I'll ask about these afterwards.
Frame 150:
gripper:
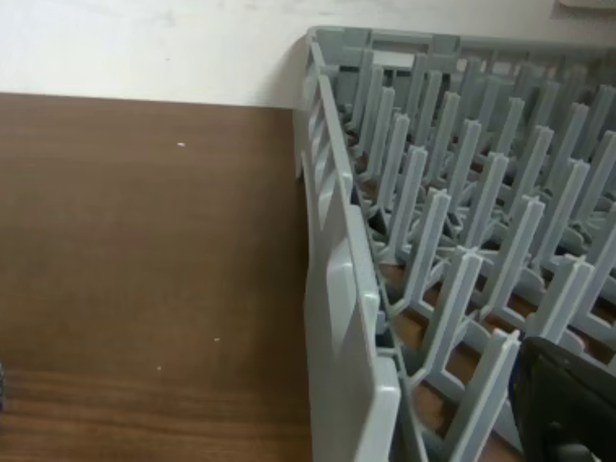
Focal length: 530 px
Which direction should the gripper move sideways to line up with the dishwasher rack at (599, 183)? right
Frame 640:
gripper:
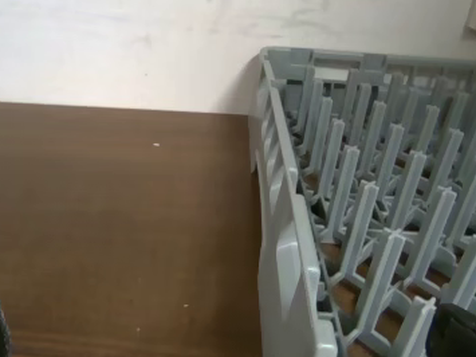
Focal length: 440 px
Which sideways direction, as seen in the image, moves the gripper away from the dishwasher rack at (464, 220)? left
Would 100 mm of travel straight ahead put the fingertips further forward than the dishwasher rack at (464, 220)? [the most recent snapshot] nope
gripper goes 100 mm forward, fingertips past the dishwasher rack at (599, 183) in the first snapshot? nope
